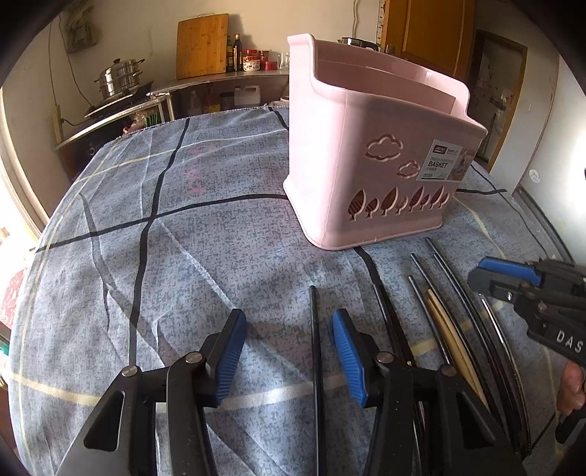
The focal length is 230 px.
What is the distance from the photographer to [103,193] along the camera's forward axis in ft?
0.662

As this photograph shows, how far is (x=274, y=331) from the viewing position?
12.0 centimetres

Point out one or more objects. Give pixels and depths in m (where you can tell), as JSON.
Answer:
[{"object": "blue checked tablecloth", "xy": [205, 256], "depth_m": 0.149}, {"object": "steel pot", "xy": [117, 77]}, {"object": "pink divided chopstick basket", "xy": [366, 171], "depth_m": 0.119}]

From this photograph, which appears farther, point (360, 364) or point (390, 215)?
point (390, 215)

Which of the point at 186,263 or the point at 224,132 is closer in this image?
the point at 186,263

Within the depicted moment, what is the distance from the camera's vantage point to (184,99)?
0.975 meters

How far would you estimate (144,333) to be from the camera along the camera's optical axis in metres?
0.112

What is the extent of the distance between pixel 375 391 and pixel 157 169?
11.59 inches

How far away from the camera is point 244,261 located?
0.486 feet

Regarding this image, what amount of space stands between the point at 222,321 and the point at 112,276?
101 millimetres

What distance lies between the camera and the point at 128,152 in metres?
0.271

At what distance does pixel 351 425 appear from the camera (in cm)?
8.8

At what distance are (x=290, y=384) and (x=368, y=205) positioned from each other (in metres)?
0.121

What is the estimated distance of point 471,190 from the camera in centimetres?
23.6

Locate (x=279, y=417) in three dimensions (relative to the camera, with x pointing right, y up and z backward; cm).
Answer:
(-0.5, -8.0, -9.1)

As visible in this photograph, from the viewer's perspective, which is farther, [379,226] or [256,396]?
[379,226]

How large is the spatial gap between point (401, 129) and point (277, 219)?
0.371 feet

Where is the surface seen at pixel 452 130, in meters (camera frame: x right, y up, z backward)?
(0.106, 0.082, -0.100)
